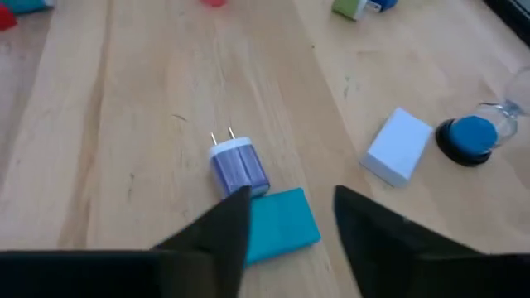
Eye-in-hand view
How far away along the pointing direction is the light-blue block at pixel (284, 230) from the gripper fingertips? 34 millimeters
gripper pushed 170 millimeters where it points... still short of the small white block at pixel (391, 160)? Answer yes or no. No
How far should the hand move laterally to line up with the small white block at pixel (391, 160)? Right 81 millimeters
Robot self-check: advance 80 millimeters in gripper direction; still short of the blue-sand hourglass? Answer yes or no. Yes
which direction should the robot hand go, and how much, to face the light-blue block at pixel (284, 230) straight on Left 0 millimeters and down 43 millimeters
From the wrist camera, does the blue-sand hourglass show up left or right of the gripper? Right
